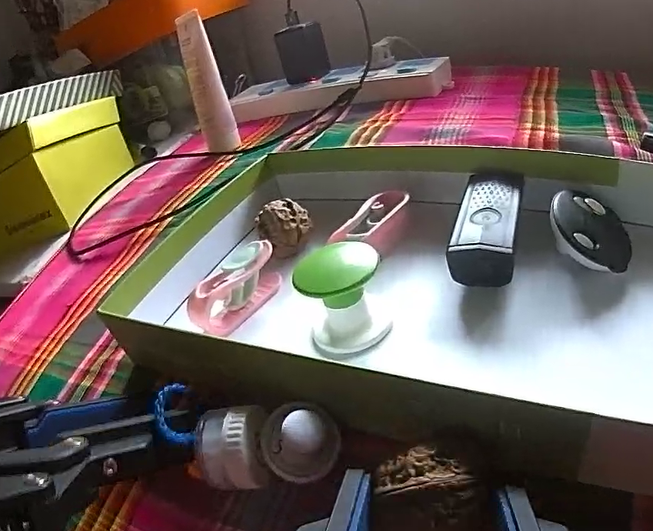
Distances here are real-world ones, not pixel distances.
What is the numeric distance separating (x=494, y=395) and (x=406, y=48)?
496 millimetres

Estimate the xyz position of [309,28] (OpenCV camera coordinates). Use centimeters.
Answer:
(-3.0, -26.3, 47.8)

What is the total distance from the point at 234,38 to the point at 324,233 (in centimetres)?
54.5

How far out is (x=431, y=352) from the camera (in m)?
0.170

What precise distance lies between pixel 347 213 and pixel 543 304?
13.0cm

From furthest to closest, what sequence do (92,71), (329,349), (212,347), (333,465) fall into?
(92,71)
(329,349)
(212,347)
(333,465)

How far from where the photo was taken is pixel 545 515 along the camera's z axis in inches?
4.23

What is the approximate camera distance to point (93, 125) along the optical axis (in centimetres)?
48.8

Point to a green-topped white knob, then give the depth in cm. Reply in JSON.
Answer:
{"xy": [336, 281], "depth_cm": 16.8}

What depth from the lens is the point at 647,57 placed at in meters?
0.446

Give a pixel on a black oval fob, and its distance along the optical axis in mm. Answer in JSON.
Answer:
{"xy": [590, 229], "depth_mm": 174}

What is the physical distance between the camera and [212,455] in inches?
5.30

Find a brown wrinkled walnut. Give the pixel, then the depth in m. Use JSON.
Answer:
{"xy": [425, 483], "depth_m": 0.101}

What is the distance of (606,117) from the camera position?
319 millimetres

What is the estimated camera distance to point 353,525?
0.291ft

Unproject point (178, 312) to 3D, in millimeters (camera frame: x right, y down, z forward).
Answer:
(-78, 22, 240)

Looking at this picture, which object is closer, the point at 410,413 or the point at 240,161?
the point at 410,413

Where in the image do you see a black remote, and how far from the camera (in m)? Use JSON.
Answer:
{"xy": [485, 227], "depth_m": 0.185}

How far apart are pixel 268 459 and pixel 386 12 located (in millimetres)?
613

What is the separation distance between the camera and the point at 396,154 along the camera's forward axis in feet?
0.814

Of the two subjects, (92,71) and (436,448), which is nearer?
(436,448)
